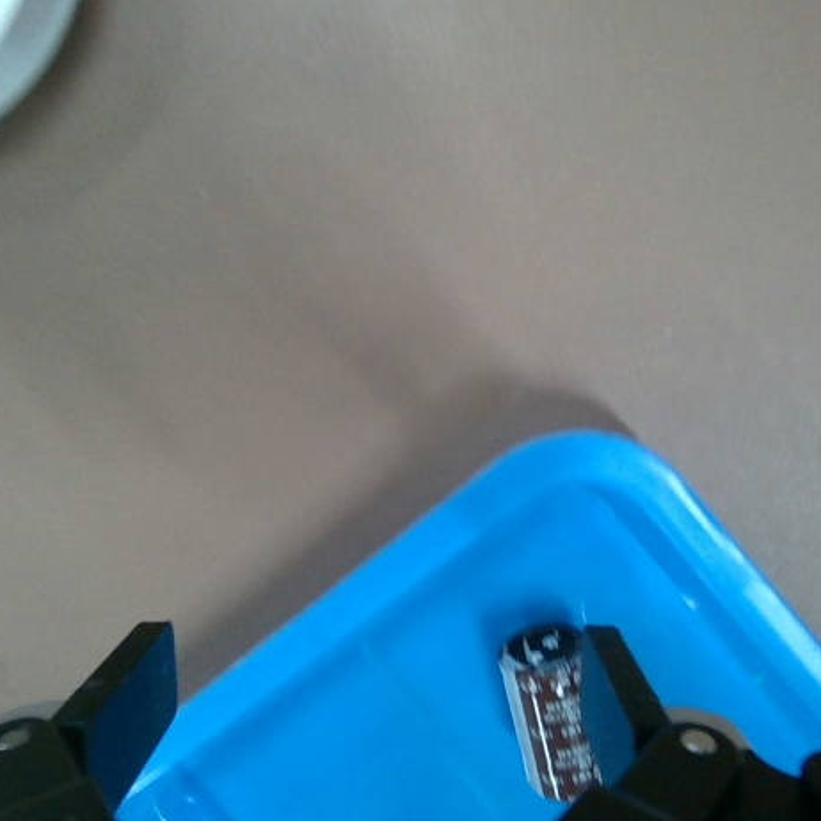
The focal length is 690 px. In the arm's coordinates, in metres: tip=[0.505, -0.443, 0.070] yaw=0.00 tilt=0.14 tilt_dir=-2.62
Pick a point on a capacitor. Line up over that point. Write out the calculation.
Capacitor: at (553, 713)
Going straight down, the gripper lands at: (404, 587)
Gap right in the picture ≈ 0.045 m
Gap up in the picture ≈ -0.040 m
Picture right, in the arm's axes = (cos(yaw), sin(yaw)) = (cos(0.00), sin(0.00)) = (1.000, 0.000)
Picture up, in the arm's axes = (-sin(yaw), cos(yaw)) = (0.000, 1.000)
Move = gap right * picture right + gap up * picture up = 0.045 * (1.000, 0.000) + (-0.040) * (0.000, 1.000) = (0.045, -0.040) m
New position = tip + move = (0.505, -0.443) + (0.045, -0.040) = (0.550, -0.483) m
Length of the move = sqrt(0.045^2 + (-0.040)^2) = 0.060 m
Lined up already (within 0.02 m)? 0.060 >= 0.02, so no
